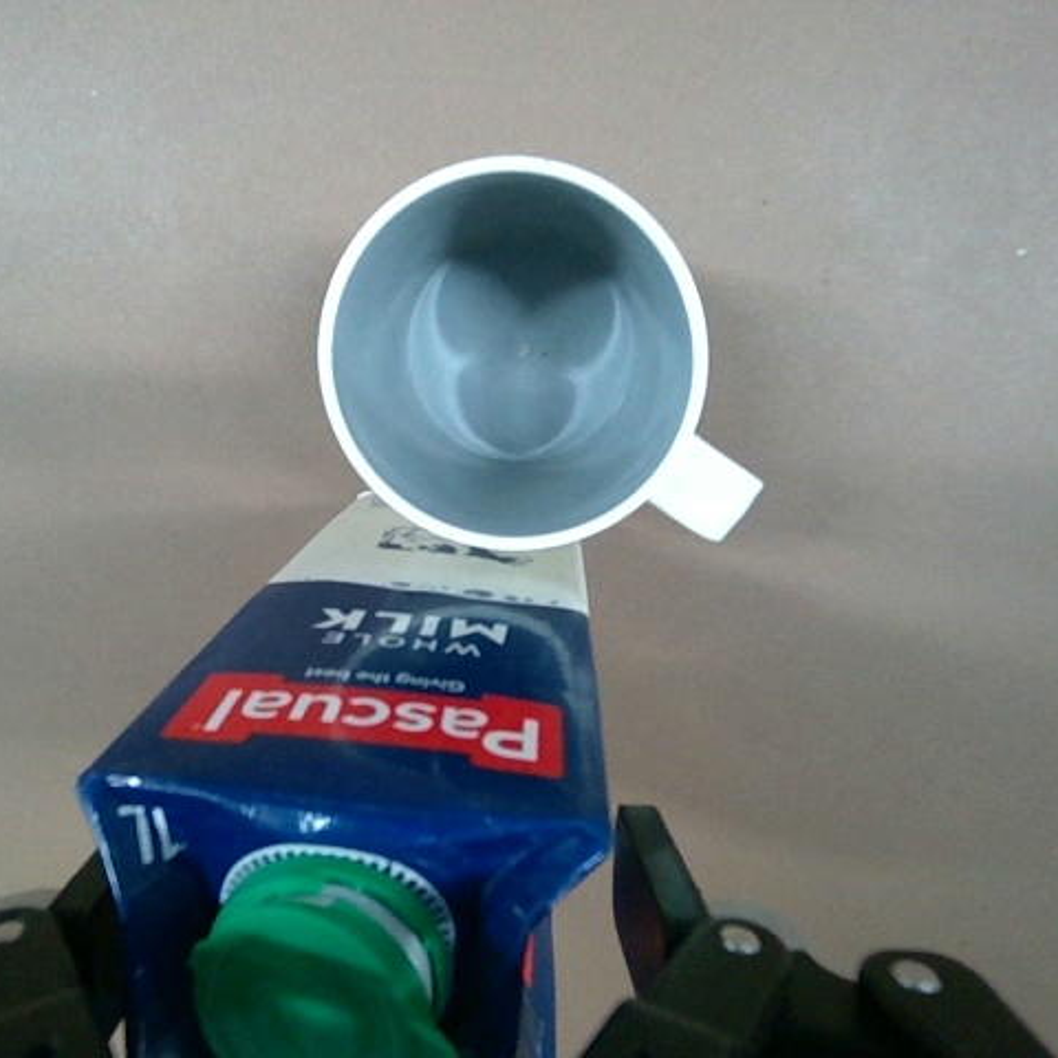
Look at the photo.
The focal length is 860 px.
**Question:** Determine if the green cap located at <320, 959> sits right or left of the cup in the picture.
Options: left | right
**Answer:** left

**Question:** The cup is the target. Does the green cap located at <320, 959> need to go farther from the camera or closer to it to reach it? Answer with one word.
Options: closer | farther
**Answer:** farther

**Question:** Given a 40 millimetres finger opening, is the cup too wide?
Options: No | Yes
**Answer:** Yes

